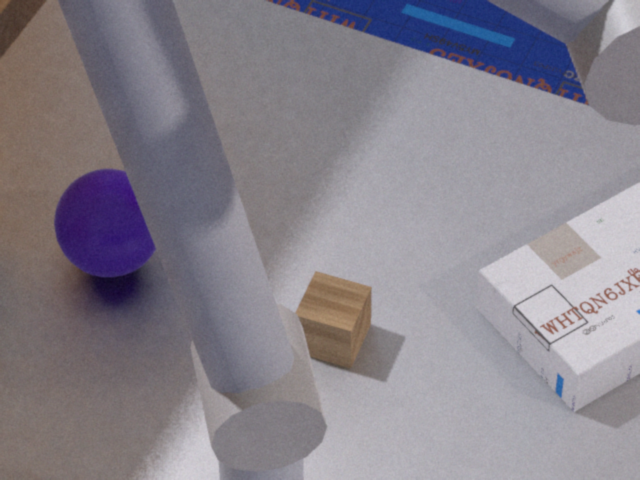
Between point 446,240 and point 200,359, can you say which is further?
point 446,240

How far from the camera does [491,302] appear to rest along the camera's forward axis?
1413 mm

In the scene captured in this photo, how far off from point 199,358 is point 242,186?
0.330m

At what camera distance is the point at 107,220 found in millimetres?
1404

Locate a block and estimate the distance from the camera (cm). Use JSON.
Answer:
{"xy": [335, 318], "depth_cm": 138.5}

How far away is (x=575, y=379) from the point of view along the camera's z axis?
1.362 metres

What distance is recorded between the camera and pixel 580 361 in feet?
4.468

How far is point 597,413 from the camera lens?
1383 mm

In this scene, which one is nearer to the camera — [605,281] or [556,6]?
[556,6]

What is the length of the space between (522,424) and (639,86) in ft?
1.630

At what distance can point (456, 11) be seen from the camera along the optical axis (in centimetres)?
273.3

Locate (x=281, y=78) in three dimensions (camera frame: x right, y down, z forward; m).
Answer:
(-0.026, -0.108, 1.563)

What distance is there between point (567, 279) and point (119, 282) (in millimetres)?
277

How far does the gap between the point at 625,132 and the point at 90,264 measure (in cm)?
36.6

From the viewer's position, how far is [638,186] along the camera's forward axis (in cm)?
144.9

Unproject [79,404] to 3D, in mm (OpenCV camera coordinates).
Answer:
(-143, 98, 1390)

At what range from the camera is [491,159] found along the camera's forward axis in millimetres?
1515

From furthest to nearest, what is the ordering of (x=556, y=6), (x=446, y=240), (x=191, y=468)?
(x=446, y=240), (x=191, y=468), (x=556, y=6)
